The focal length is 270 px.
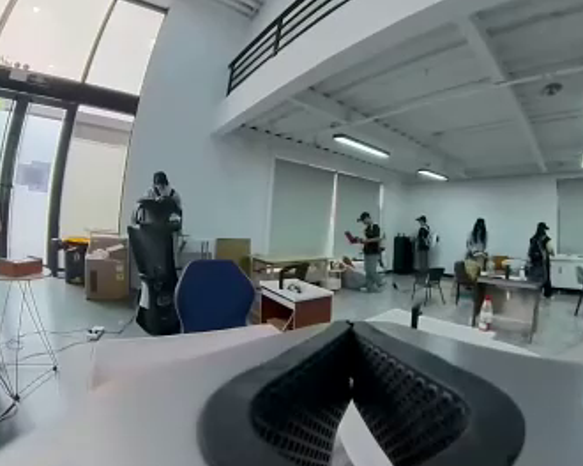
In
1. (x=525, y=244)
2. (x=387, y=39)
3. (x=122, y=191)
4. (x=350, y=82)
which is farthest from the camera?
(x=525, y=244)

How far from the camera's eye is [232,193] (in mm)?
4306

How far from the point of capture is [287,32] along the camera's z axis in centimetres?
260.4

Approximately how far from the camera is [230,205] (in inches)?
169.50

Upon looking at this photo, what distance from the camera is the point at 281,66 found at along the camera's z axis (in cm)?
232.3

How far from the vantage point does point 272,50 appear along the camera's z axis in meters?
2.958

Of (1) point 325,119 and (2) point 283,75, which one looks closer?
(2) point 283,75

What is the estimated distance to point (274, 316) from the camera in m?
2.512

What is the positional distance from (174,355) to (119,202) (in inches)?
145.24

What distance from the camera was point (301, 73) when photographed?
2038 mm

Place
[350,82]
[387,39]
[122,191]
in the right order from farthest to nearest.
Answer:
[122,191], [350,82], [387,39]

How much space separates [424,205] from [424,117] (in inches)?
110.37

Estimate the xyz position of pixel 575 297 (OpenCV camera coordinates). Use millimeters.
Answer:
(5196, 1479, 3292)

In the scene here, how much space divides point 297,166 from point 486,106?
3451mm

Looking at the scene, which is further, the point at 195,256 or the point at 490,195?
the point at 490,195

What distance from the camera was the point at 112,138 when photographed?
11.410 ft

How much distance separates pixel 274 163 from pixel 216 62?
198.4 centimetres

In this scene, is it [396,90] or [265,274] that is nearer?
[396,90]

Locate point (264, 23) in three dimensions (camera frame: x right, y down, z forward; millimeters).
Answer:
(-558, -3165, 3388)

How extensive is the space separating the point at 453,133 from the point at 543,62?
6.459 ft

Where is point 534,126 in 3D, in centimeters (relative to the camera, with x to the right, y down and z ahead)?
(327.4, -139.7, 248.5)

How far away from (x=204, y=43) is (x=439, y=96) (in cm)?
372.3

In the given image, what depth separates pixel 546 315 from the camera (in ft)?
9.471
